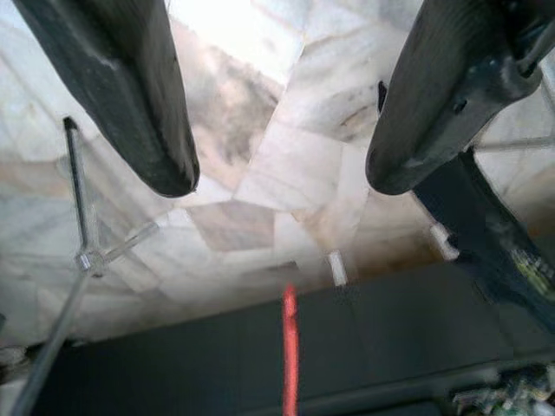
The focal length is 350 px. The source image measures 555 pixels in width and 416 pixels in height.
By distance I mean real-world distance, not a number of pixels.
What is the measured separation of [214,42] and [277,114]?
0.780 feet

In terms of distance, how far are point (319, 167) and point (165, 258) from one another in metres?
0.655

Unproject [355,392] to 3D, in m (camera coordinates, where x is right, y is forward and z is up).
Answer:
(0.204, 0.886, -0.463)

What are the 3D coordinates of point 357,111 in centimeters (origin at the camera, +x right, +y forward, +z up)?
(21.9, 93.6, 28.0)

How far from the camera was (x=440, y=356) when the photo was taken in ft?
2.906

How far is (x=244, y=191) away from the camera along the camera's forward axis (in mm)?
1087

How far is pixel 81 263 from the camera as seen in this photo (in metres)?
0.760

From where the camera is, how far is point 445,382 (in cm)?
88.1

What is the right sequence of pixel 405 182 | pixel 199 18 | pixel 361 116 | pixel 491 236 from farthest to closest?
pixel 361 116 → pixel 199 18 → pixel 491 236 → pixel 405 182

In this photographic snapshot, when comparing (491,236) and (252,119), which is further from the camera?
(252,119)

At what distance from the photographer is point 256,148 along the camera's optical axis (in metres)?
0.980

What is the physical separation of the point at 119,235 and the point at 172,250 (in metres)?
0.186

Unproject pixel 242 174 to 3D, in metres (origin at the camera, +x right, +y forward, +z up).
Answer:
(-0.105, 1.036, 0.118)

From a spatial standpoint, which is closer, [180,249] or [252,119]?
[252,119]

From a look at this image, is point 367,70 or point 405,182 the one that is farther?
point 367,70

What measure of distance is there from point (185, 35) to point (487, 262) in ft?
2.403

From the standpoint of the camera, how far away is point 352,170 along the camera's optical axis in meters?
1.081

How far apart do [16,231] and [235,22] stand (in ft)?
3.092

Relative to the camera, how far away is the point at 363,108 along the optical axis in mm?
931

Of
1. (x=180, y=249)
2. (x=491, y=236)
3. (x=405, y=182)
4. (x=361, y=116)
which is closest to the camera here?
(x=405, y=182)

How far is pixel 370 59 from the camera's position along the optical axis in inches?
33.04

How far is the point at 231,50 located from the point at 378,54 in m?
0.354

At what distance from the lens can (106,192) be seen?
1.023 meters
